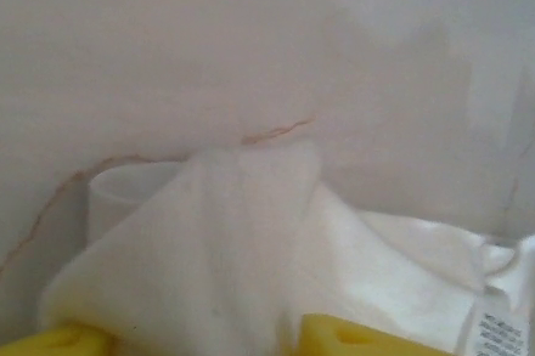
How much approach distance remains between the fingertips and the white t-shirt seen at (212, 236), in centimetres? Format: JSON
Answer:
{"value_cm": 0.6}
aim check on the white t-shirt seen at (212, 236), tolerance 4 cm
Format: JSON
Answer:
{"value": true}
